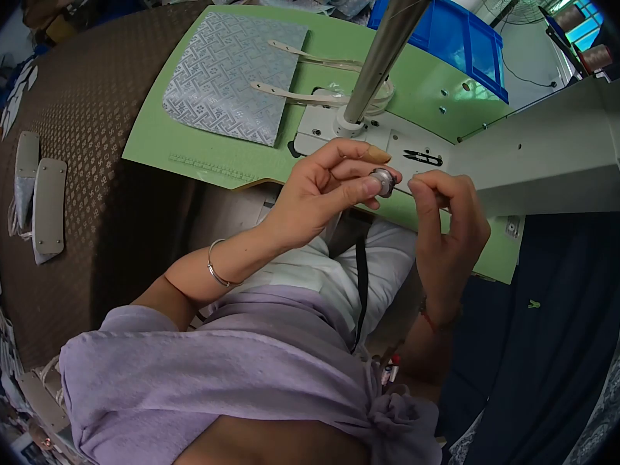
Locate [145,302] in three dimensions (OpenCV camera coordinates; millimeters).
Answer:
(-219, 93, 252)

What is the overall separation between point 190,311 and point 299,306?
0.172 metres

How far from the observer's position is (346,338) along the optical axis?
1.307 ft

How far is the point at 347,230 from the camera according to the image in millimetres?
1264

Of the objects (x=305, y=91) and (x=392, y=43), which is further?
(x=305, y=91)

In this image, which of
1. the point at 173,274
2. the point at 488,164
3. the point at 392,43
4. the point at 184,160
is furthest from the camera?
the point at 184,160

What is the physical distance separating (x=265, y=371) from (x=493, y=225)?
0.671m

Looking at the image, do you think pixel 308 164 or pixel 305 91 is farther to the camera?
pixel 305 91

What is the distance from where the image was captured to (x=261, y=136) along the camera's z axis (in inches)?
17.88

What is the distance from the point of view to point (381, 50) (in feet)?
0.704

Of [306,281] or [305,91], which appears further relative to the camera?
[305,91]

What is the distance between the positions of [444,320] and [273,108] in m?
0.471

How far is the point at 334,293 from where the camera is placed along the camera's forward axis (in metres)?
0.431

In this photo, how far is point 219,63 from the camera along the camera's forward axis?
0.386 m

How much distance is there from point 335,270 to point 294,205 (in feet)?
0.972

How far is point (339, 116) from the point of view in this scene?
44.2 centimetres

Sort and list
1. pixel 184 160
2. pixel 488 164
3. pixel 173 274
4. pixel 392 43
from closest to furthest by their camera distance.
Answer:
pixel 392 43 → pixel 173 274 → pixel 488 164 → pixel 184 160

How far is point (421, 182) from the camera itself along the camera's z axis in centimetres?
17.0

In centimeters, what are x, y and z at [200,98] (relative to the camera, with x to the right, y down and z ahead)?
(-22.1, -27.2, 38.9)

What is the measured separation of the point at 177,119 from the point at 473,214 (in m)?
0.544

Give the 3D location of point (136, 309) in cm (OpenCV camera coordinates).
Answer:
(-19.2, 8.6, 20.3)

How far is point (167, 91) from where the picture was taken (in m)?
0.364

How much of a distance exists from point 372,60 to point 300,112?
0.275 metres
